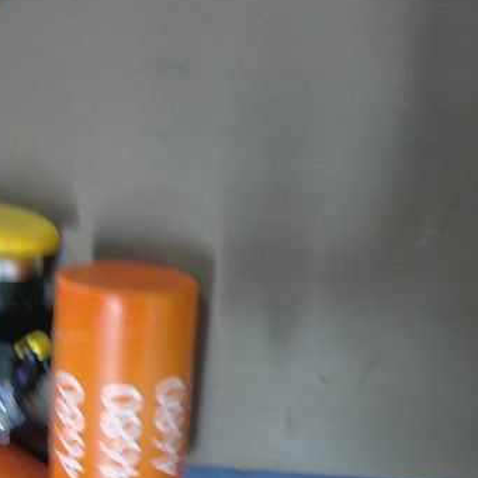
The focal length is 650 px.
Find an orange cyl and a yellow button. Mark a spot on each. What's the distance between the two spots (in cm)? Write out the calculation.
Orange cyl: pixel (125, 315), depth ~ 20.6 cm
Yellow button: pixel (3, 231), depth ~ 21.9 cm
Gap across the image ~ 5.3 cm
Depth gap = 21.9 - 20.6 = 1.3 cm
Total distance = sqrt(gap across the image**2 + depth gap**2) = sqrt(5.3**2 + 1.3**2) = 5.5 cm
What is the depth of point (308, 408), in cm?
25.4
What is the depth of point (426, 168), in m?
0.229
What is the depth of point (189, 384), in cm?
23.0
